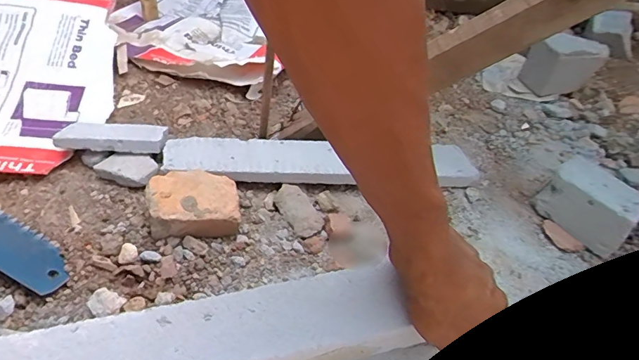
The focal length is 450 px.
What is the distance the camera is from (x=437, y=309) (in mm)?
308

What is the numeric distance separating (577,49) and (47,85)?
90.9cm

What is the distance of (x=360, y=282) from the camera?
0.35 meters

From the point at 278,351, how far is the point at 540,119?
680 mm

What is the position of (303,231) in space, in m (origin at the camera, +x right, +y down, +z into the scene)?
(-0.021, 0.066, 0.573)

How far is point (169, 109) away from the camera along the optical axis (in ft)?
2.40

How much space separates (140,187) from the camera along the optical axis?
1.905ft

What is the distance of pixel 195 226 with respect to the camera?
52.2 centimetres

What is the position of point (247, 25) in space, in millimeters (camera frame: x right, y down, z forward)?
(-149, -317, 920)

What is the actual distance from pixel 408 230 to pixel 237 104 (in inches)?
21.29

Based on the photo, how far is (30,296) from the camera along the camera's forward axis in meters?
0.47

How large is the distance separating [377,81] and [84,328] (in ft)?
0.80

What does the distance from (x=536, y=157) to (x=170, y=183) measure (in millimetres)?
567

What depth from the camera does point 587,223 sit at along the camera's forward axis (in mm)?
599

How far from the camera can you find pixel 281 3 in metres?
0.19

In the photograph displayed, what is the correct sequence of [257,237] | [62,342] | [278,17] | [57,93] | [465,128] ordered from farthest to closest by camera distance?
[465,128], [57,93], [257,237], [62,342], [278,17]

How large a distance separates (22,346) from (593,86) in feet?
3.23

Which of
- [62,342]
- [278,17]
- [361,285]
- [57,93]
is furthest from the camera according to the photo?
[57,93]

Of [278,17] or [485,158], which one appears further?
[485,158]

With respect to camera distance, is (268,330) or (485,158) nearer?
(268,330)

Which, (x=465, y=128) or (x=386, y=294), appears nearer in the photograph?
(x=386, y=294)

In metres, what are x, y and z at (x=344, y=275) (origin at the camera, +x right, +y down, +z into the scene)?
(0.019, 0.074, 0.350)

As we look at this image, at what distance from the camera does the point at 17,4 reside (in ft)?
2.47
